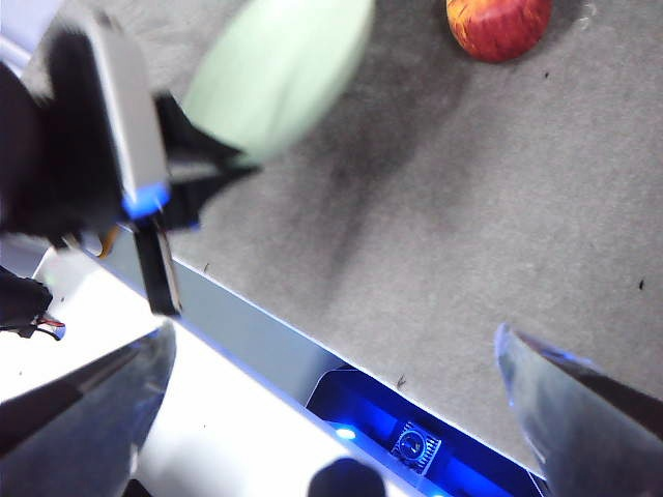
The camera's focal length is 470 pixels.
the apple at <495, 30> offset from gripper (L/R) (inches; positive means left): -4.2
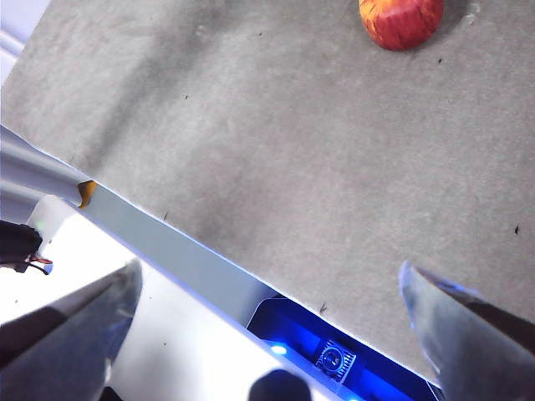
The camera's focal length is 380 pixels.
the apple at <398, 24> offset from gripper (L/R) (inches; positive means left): -4.2
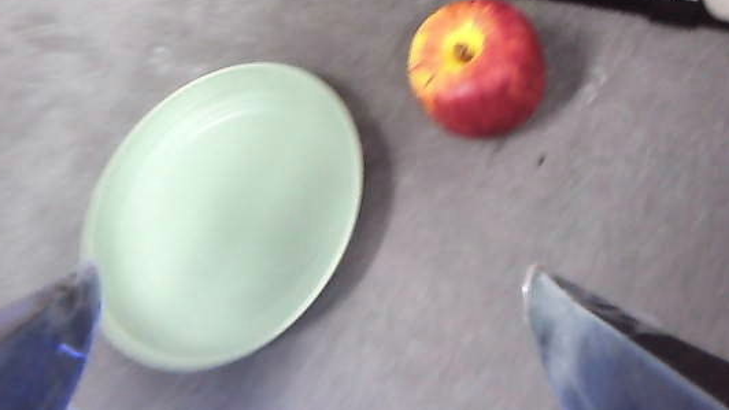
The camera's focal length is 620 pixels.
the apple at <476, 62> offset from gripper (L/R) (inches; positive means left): -3.2
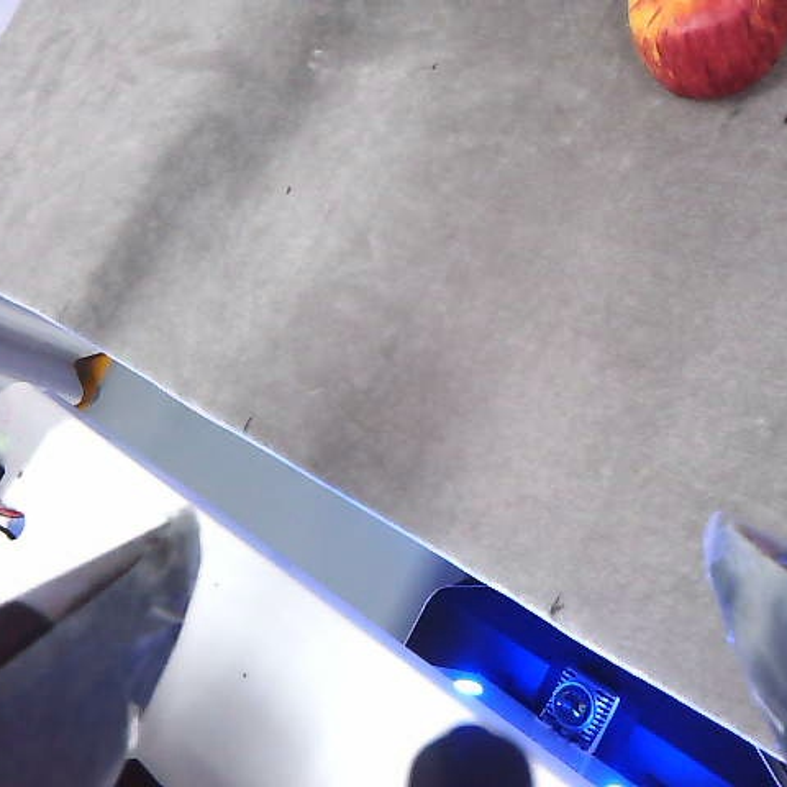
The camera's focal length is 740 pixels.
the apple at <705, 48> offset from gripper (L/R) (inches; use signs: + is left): -4.2
